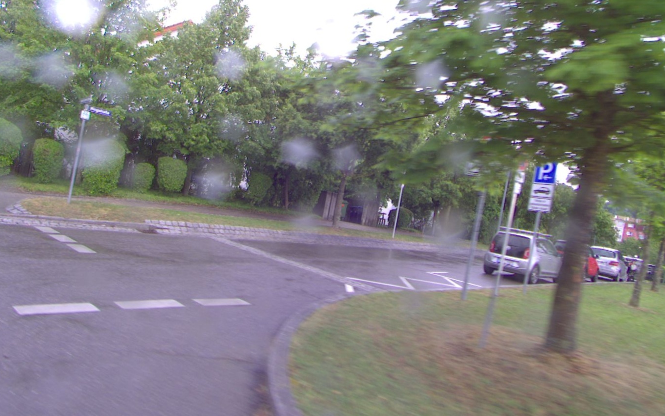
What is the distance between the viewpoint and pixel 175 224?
43.0 ft

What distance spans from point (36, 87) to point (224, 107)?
23.4 ft

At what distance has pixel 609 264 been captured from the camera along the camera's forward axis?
78.8 ft

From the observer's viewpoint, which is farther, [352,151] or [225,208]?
[225,208]

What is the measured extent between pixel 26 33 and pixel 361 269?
1750 cm

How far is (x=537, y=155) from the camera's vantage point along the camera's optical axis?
21.7ft

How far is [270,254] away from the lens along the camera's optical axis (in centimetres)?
1192

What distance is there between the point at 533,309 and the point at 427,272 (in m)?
4.65

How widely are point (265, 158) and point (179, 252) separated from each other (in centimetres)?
1305

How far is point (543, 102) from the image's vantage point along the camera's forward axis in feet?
12.0

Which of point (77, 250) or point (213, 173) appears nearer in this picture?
point (77, 250)

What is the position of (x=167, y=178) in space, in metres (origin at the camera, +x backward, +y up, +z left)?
(-19.69, 1.17, 6.75)

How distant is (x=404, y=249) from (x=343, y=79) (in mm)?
16193

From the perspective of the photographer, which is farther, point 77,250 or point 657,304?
point 657,304

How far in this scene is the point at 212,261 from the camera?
954 centimetres

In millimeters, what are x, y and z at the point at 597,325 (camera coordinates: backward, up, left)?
(-8639, -1979, -4655)

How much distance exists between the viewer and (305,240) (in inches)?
646

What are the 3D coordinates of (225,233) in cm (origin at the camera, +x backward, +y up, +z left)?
(-1415, -73, 313)

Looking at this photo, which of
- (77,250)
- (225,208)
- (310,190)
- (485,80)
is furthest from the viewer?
(310,190)

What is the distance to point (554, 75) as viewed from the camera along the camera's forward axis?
8.83 ft

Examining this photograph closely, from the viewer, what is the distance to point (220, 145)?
20.5 m

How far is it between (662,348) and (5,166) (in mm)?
19081

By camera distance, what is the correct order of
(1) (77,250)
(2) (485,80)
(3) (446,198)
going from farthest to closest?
(3) (446,198) > (1) (77,250) > (2) (485,80)
